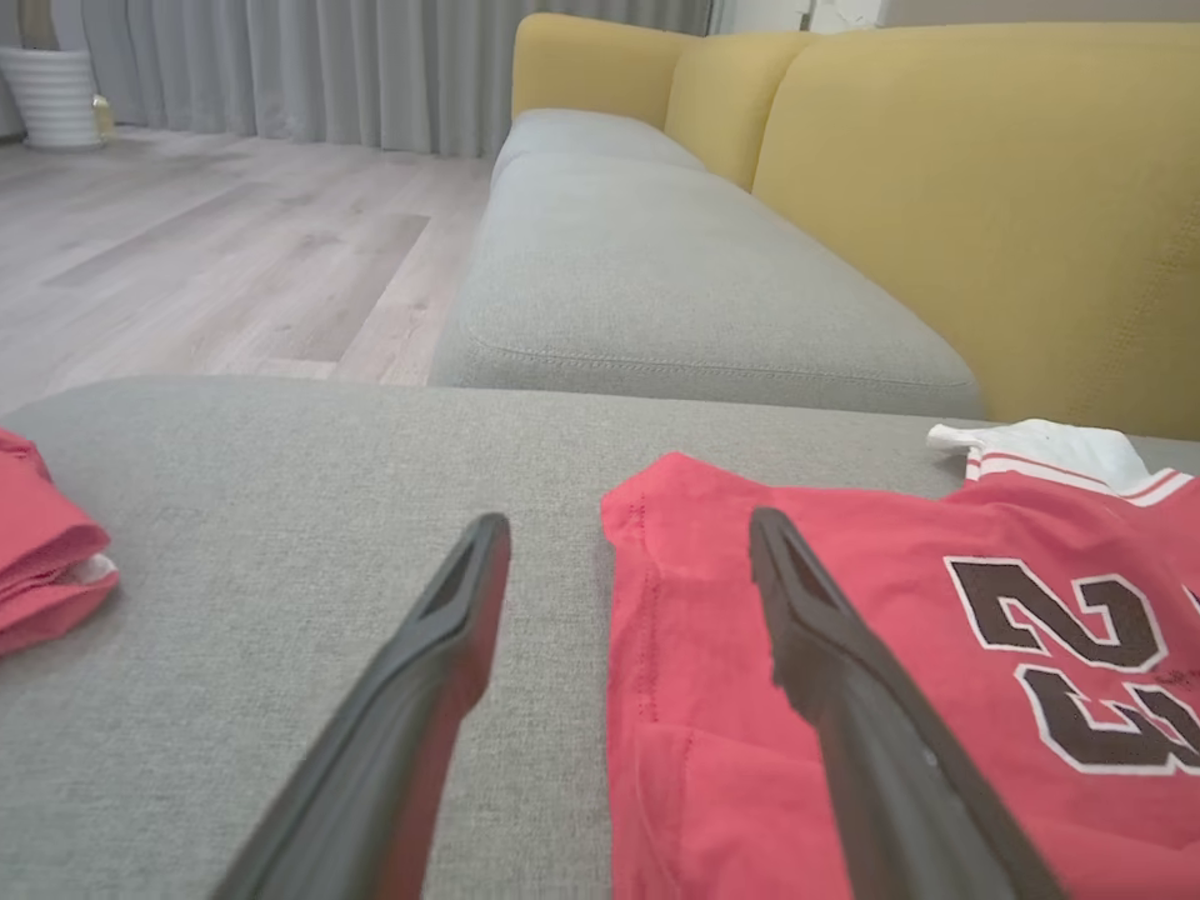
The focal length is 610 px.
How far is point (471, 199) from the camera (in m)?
2.492
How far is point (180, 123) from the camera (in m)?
3.067
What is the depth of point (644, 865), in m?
0.147
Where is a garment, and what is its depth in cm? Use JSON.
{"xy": [1118, 633], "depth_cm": 23.7}
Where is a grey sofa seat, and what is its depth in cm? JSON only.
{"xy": [284, 495], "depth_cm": 26.9}
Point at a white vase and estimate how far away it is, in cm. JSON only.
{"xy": [45, 73], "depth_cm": 226.9}
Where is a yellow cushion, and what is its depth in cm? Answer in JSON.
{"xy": [734, 64], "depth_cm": 164.0}
